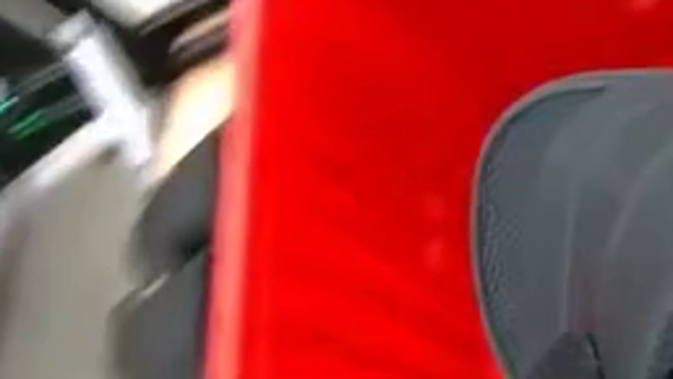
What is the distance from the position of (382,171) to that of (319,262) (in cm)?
7.7

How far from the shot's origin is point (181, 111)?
0.792 metres

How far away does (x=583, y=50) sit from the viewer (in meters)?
0.470

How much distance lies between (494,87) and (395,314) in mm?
157

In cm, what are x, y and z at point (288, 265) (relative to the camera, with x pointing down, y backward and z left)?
(3.4, -39.0, 1.9)

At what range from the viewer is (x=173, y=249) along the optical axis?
2.227ft

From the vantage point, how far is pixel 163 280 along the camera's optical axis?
0.678 m

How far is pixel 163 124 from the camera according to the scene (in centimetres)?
80.5

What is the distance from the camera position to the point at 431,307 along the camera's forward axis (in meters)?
0.454

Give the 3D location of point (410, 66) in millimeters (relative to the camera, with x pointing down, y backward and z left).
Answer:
(-69, -481, -44)

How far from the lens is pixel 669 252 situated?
8.5cm

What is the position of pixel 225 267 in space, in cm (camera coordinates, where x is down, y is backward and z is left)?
(3.4, -38.2, 4.5)

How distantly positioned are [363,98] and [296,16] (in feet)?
0.183

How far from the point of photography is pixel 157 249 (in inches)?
27.40

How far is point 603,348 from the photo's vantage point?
0.094 metres
